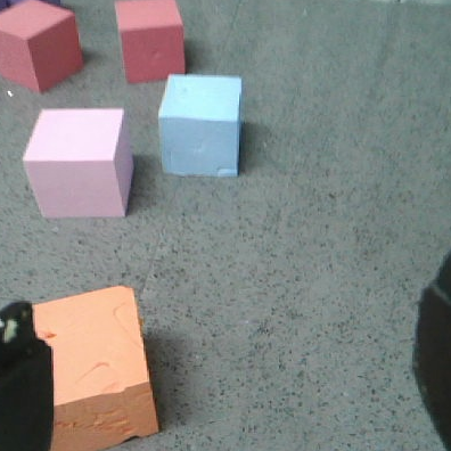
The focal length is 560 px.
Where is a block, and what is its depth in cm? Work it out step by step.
Pixel: (103, 391)
Opposite edges: (78, 295), (104, 448)
Span in the image = √((104 - 78)² + (448 - 295)²) = 155 px
Actual span ≈ 8.1 cm
Depth = focal length × actual span / span in the image = 560 × 8.1 / 155 = 29.3 cm
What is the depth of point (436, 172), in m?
0.461
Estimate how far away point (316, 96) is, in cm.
54.4
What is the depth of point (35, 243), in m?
0.409
